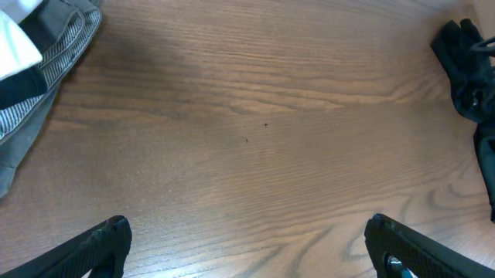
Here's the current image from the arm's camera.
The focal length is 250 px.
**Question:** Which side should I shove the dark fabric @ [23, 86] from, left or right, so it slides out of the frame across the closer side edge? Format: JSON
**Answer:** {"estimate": "right"}

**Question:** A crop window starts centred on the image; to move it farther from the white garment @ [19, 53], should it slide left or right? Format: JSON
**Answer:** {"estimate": "right"}

